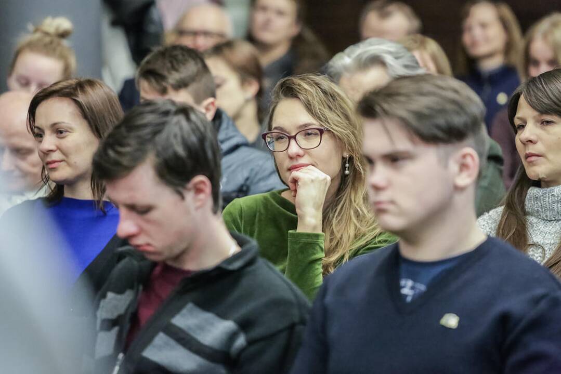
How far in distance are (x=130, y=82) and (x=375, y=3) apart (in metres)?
1.95

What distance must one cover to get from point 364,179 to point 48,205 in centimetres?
104

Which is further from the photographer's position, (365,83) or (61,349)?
(365,83)

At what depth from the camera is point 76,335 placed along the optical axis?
4.23 meters

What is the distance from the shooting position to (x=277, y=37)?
11.6 metres

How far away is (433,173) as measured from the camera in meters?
3.47

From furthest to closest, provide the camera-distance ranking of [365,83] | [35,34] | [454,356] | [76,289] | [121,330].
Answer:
[35,34]
[365,83]
[76,289]
[121,330]
[454,356]

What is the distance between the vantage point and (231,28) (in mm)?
12195

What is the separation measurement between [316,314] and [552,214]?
196cm

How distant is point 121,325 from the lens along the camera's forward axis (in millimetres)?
4016

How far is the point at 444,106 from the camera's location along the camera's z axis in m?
3.51

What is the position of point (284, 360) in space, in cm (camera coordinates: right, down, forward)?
(1, 37, 376)

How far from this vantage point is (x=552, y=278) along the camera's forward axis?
3.52 metres

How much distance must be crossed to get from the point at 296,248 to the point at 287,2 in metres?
7.02

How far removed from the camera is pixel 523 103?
5602mm

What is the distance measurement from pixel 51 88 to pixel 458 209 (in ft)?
7.85

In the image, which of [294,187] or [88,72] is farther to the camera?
[88,72]

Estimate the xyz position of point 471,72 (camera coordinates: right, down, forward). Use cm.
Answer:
(116, -70, 1077)

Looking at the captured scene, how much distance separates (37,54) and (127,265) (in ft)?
14.2

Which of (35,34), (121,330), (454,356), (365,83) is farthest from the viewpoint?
(35,34)

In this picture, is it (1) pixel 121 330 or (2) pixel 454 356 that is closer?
(2) pixel 454 356

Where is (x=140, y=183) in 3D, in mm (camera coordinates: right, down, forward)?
(-293, -7, 3687)

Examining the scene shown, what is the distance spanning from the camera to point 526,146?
5562mm
